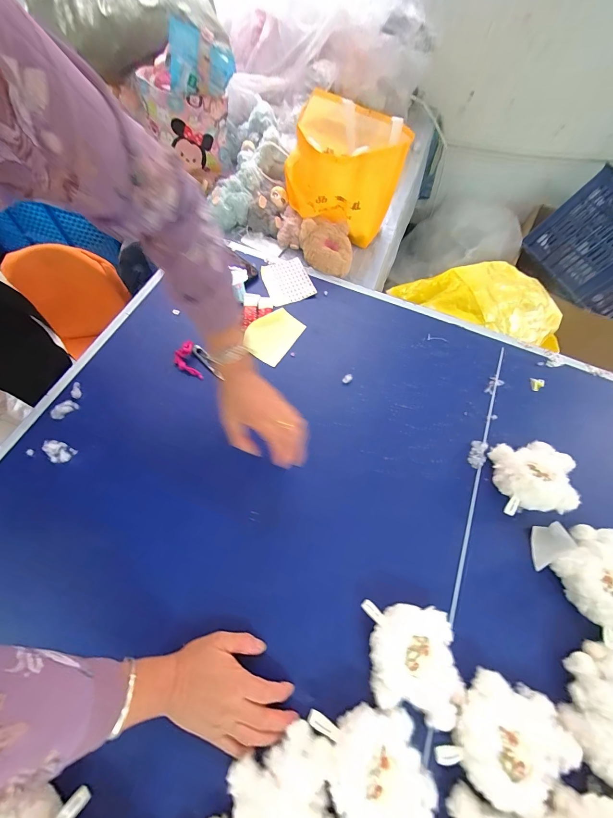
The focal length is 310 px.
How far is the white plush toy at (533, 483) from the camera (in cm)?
51.8
